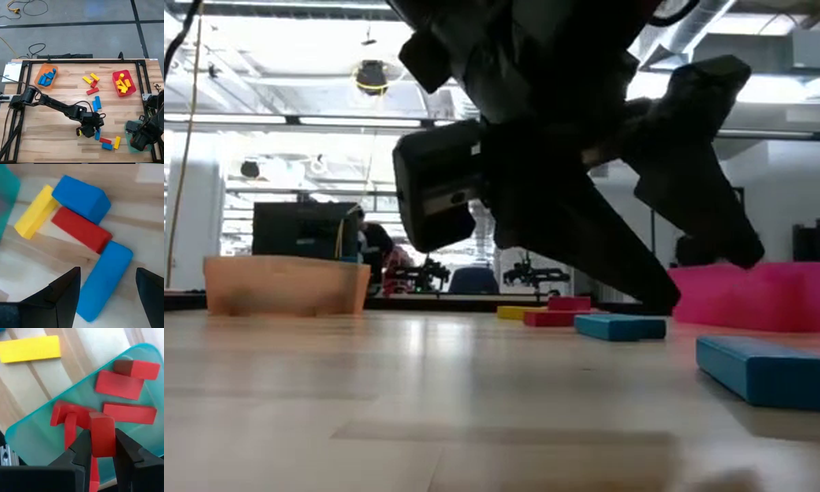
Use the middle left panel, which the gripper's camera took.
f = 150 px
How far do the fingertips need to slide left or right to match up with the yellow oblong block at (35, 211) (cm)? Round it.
9 to the left
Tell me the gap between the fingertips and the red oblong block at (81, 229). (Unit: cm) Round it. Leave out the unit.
7
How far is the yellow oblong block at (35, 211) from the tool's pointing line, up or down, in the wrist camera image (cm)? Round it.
3 up
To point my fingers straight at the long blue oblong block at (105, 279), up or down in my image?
down
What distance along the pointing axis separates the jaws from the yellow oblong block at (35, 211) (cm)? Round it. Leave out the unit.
10
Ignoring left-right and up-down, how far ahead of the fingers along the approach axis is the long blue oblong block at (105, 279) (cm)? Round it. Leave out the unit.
2
